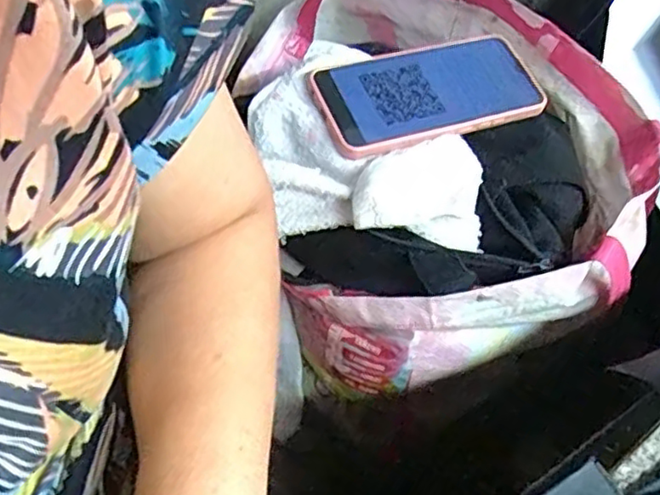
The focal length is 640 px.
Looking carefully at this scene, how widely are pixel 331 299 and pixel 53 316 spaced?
201mm

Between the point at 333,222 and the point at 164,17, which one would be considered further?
the point at 333,222

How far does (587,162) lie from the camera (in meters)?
0.486

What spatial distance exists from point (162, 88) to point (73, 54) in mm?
50

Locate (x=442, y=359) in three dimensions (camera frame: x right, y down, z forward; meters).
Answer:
(0.078, 0.077, 0.434)

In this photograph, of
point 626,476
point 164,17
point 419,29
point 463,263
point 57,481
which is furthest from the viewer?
point 419,29

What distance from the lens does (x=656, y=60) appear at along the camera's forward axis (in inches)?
25.94

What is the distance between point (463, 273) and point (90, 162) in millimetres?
235

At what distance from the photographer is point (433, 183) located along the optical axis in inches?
16.77

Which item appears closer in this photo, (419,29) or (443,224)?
(443,224)

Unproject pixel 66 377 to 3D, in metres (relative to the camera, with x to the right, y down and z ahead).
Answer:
(-0.101, 0.050, 0.254)

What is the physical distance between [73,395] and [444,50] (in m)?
0.359

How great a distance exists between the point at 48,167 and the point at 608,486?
0.243 meters

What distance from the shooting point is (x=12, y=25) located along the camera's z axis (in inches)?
7.64

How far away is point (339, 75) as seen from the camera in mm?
462

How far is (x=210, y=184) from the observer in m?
0.306

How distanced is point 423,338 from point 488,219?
3.51 inches

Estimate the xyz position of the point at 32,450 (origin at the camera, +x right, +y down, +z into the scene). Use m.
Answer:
(-0.117, 0.080, 0.259)

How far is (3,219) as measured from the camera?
21.9 centimetres

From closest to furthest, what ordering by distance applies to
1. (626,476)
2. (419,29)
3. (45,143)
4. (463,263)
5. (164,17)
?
1. (45,143)
2. (164,17)
3. (626,476)
4. (463,263)
5. (419,29)

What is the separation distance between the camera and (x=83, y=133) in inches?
8.49

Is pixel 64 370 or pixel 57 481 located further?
pixel 57 481

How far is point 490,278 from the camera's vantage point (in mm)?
383
